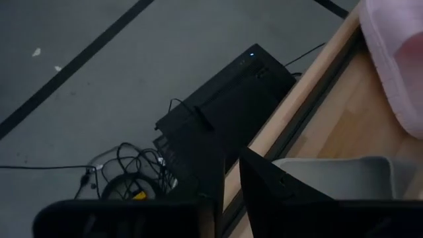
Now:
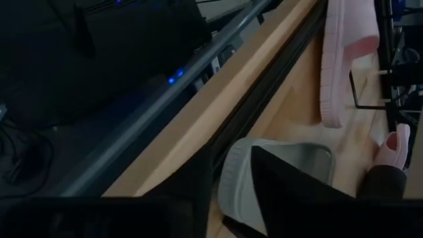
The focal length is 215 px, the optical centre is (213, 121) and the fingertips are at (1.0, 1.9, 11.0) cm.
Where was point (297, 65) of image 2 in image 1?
[345, 90]
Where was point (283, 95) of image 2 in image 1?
[336, 119]
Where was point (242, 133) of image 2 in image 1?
[276, 156]
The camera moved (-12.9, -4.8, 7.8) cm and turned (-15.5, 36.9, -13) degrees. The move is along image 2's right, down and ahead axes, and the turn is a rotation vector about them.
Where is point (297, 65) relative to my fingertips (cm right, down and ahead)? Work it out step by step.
Same point in image 1: (345, 90)
Lens distortion: small
Without the rotation = (345, 90) rotated by (15.5, -36.9, 13) degrees = (205, 49)
Shift in x = 205 − 297 = -92 px
Pixels from centre = 205 − 213 = -8 px
Depth = (focal length × move right − pixels from centre × move ahead) / shift = (215 × (-12.9) − (-8) × 7.8) / (-92) = (-2773.5 − (-62.4)) / (-92) = -2711.1 / (-92) = 29.5 cm
Right of the camera = (x − centre x) × depth / focal length = (297 − 213) × 29.5 / 215 = 11.5 cm
Down from the camera = (y − centre y) × depth / focal length = (65 − 121) × 29.5 / 215 = -7.7 cm
Offset = (right, down, depth) − fingertips = (11.5, -7.7, 29.5) − (1.0, 1.9, 11.0) = (10.5, -9.6, 18.5) cm
Between the fingers? no
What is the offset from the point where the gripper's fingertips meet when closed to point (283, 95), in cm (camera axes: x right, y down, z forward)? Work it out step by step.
Same point in image 1: (336, 119)
Lens distortion: small
Without the rotation = (336, 119) rotated by (15.5, -36.9, 13) degrees = (192, 72)
Shift in x = 192 − 283 = -91 px
Pixels from centre = 192 − 213 = -21 px
Depth = (focal length × move right − pixels from centre × move ahead) / shift = (215 × (-12.9) − (-21) × 7.8) / (-91) = (-2773.5 − (-163.8)) / (-91) = -2609.7 / (-91) = 28.7 cm
Right of the camera = (x − centre x) × depth / focal length = (283 − 213) × 28.7 / 215 = 9.3 cm
Down from the camera = (y − centre y) × depth / focal length = (95 − 121) × 28.7 / 215 = -3.5 cm
Offset = (right, down, depth) − fingertips = (9.3, -3.5, 28.7) − (1.0, 1.9, 11.0) = (8.3, -5.4, 17.7) cm
Between the fingers? no
